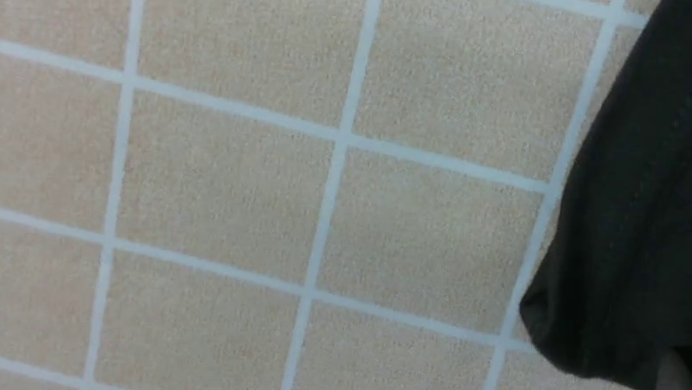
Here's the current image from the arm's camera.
Q: If you stretched a string from pixel (572, 252) straight to pixel (279, 94), how long would it be? Answer in centimetres. Return JSON.
A: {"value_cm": 7.4}
Q: Range to pixel (423, 37)? Answer in centimetres. Return JSON.
A: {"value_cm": 16.4}
Q: Distance of pixel (576, 39) from the lens? Answer in centimetres. Return JSON.
A: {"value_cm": 15.9}
Q: What distance separates pixel (157, 79) from the camera? Answer in centimetres. Return JSON.
A: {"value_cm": 17.5}
